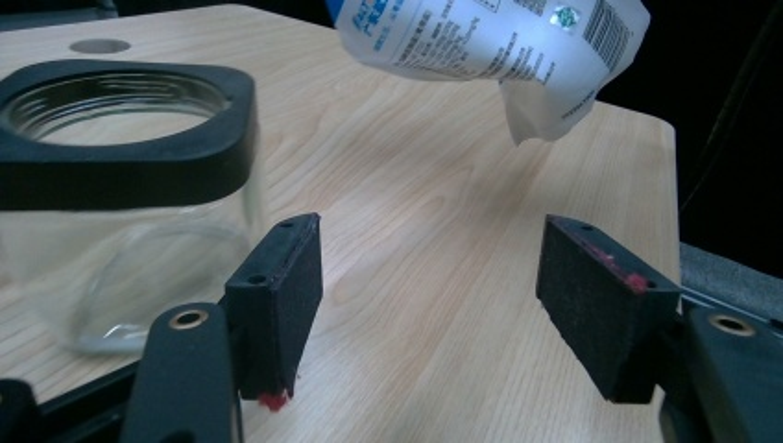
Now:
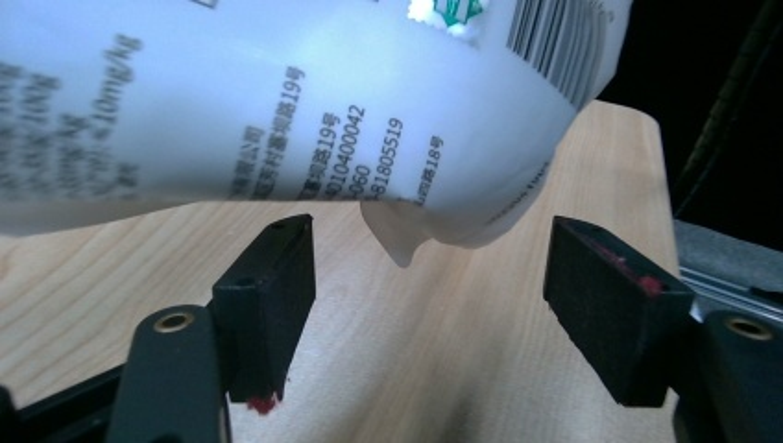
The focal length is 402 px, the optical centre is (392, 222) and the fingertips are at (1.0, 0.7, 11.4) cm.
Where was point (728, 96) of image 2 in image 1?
[728, 106]
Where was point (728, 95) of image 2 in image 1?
[728, 104]
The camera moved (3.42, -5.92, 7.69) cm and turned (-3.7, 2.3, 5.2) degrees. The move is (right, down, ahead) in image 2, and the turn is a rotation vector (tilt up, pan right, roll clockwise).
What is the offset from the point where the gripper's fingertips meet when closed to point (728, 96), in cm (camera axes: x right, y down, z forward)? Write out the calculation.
Match in image 1: (728, 106)
Lens distortion: small
With the camera's turn undone = (728, 106) rotated by (3.7, -2.3, -5.2) degrees = (696, 52)
Disparity in y = 52 - 96 = -44 px
Pixels from centre = 52 - 222 = -170 px
Depth = (focal length · move down - pixels from centre · move ahead) / disparity = (402 · (-5.92) - (-170) · 7.69) / (-44) = (-2379.84 - (-1307.3)) / (-44) = -1072.54 / (-44) = 24.4 cm
Right of the camera ≈ 20.7 cm
Down from the camera ≈ -7.7 cm
From the fingertips = (right, down, depth) - fingertips = (20.7, -7.7, 24.4) - (1.0, 0.7, 11.4) = (19.7, -8.4, 13.0) cm
Between the fingers? no
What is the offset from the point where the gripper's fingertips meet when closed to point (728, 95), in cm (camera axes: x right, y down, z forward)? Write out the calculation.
Match in image 1: (728, 104)
Lens distortion: small
With the camera's turn undone = (728, 104) rotated by (3.7, -2.3, -5.2) degrees = (696, 50)
Disparity in y = 50 - 95 = -45 px
Pixels from centre = 50 - 222 = -172 px
Depth = (focal length · move down - pixels from centre · move ahead) / disparity = (402 · (-5.92) - (-172) · 7.69) / (-45) = (-2379.84 - (-1322.68)) / (-45) = -1057.16 / (-45) = 23.5 cm
Right of the camera ≈ 19.9 cm
Down from the camera ≈ -7.5 cm
From the fingertips = (right, down, depth) - fingertips = (19.9, -7.5, 23.5) - (1.0, 0.7, 11.4) = (18.9, -8.2, 12.1) cm
Between the fingers? no
